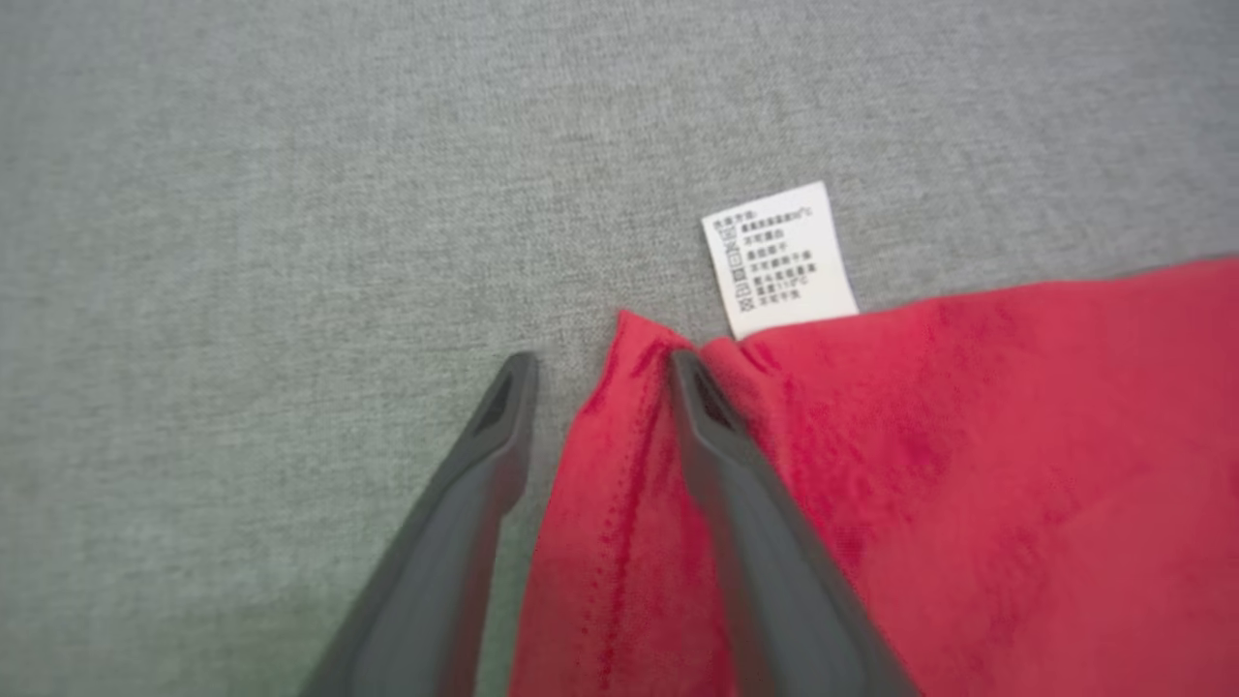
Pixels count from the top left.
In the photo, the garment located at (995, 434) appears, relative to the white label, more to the right.
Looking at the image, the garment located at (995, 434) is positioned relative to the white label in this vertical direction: down.
